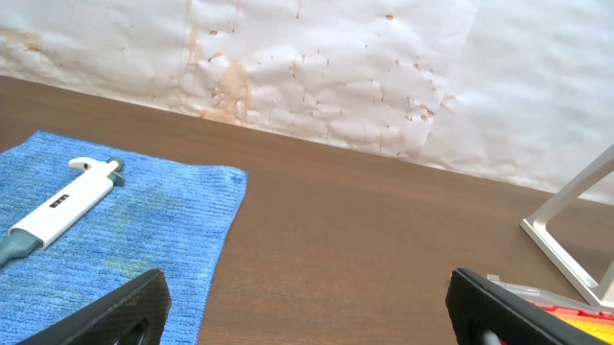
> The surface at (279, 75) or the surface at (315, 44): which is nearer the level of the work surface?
surface at (279, 75)
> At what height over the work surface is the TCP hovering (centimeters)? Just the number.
16.9
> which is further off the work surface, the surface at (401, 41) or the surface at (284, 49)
surface at (401, 41)
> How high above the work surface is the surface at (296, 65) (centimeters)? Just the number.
13.0
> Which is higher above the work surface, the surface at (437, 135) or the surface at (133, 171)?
surface at (437, 135)
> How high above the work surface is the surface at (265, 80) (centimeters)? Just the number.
9.4
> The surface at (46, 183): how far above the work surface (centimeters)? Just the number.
0.0
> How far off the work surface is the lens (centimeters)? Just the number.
24.7
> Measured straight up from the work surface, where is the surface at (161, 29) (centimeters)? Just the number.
13.9
